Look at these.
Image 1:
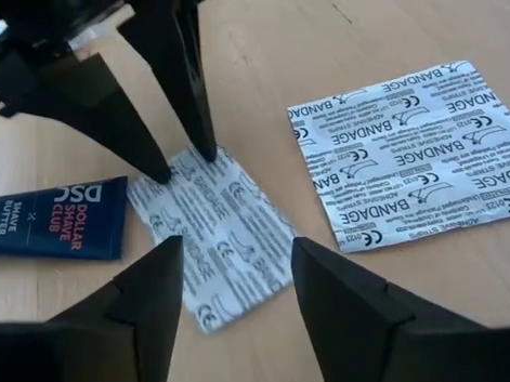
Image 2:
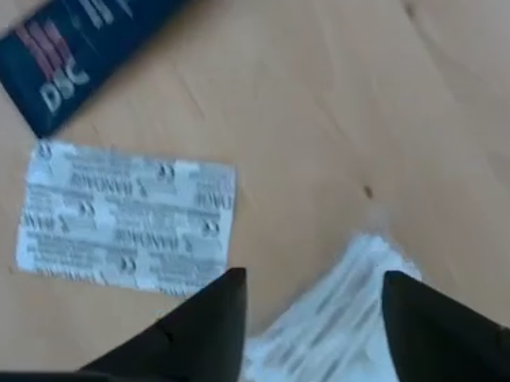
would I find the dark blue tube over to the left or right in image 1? left
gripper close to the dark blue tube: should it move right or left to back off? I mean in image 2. right
